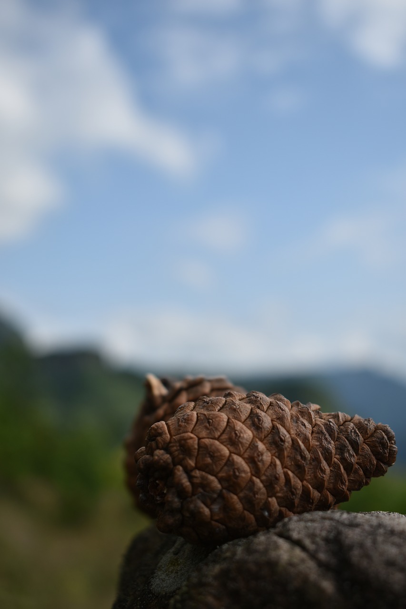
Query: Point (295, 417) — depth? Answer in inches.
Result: 9.4 in
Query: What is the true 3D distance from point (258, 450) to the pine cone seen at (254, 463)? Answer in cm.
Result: 0.4 cm
